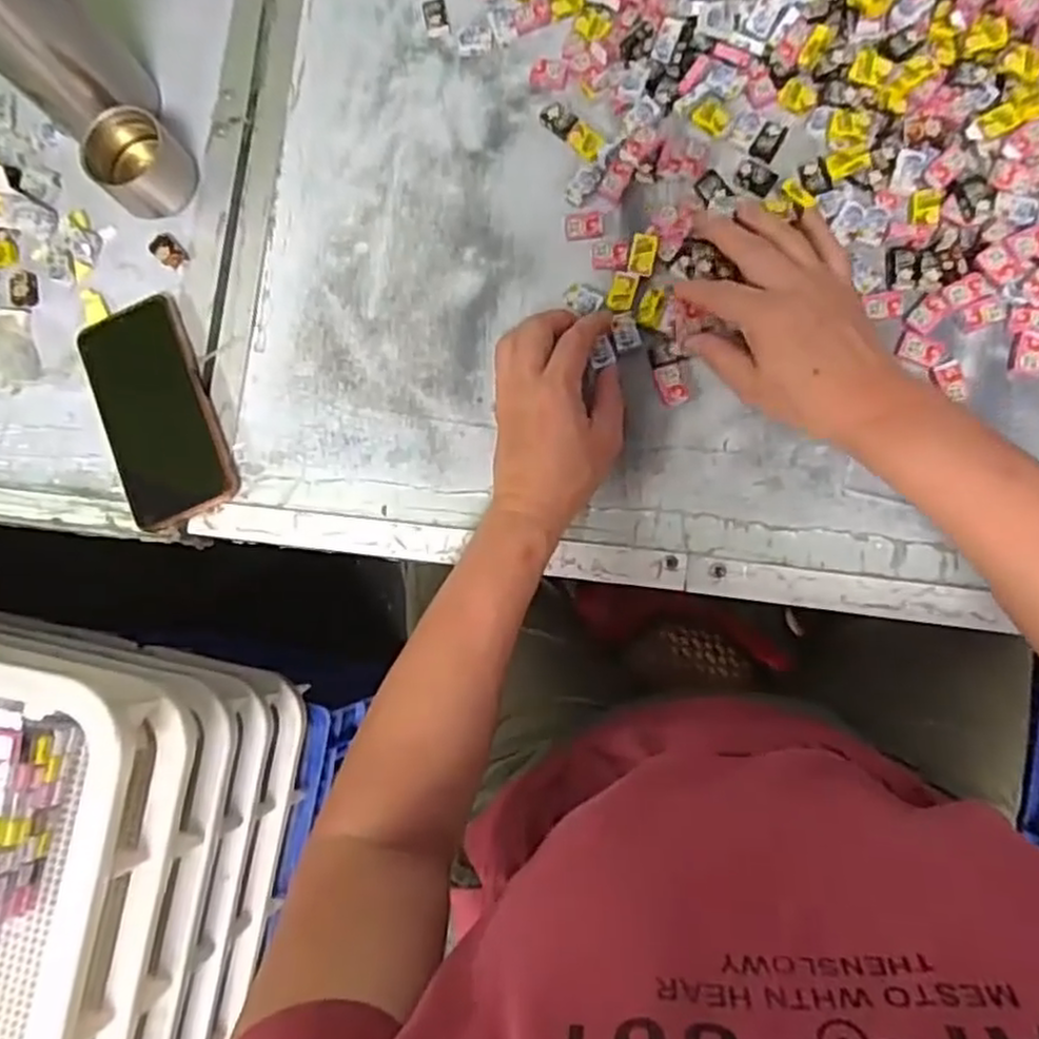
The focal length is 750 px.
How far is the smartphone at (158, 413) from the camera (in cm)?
55.3
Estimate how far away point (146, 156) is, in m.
0.531
